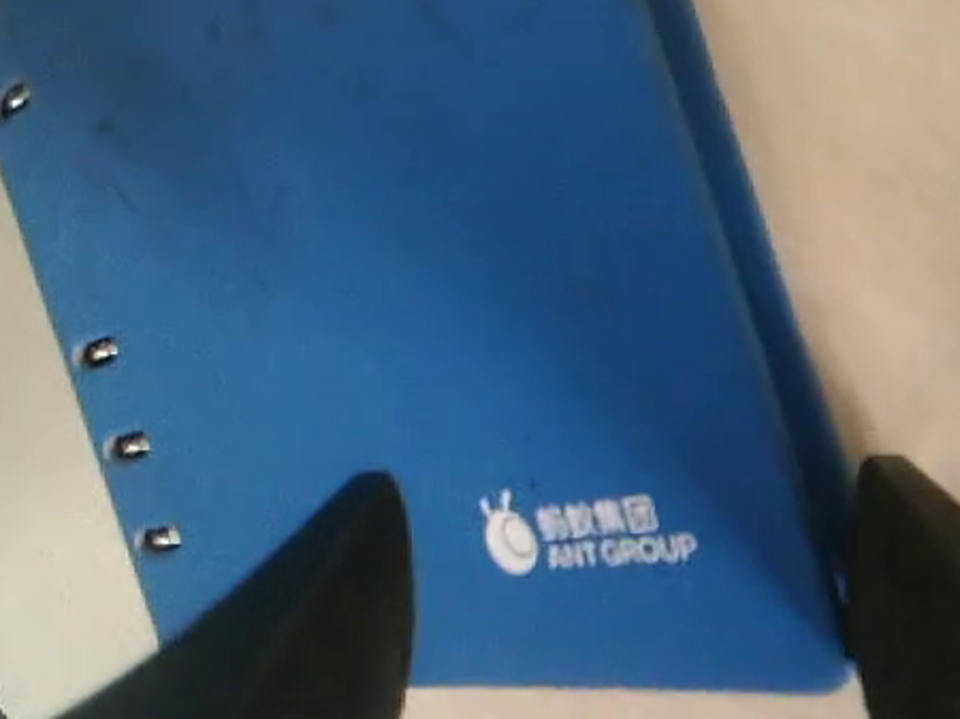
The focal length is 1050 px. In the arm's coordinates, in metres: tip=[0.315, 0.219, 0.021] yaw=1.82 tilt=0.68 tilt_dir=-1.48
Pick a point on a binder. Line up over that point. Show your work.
Binder: pixel (365, 220)
Going straight down, the gripper lands at: (659, 510)
Gap right in the image ≈ -0.052 m
Gap up in the image ≈ 0.028 m
Image right, in the arm's axes = (cos(yaw), sin(yaw)) = (cos(1.82), sin(1.82)) = (-0.247, 0.969)
Image up, in the arm's axes = (-sin(yaw), cos(yaw)) = (-0.969, -0.247)
Move = gap right · image right + gap up · image up = -0.052 · (-0.247, 0.969) + 0.028 · (-0.969, -0.247) = (-0.014, -0.057) m
New position = tip + move = (0.315, 0.219) + (-0.014, -0.057) = (0.301, 0.162) m
Length of the move = √((-0.014)² + (-0.057)²) = 0.059 m
Lined up to begin with (within 0.02 m)? 0.059 ≥ 0.02, so no
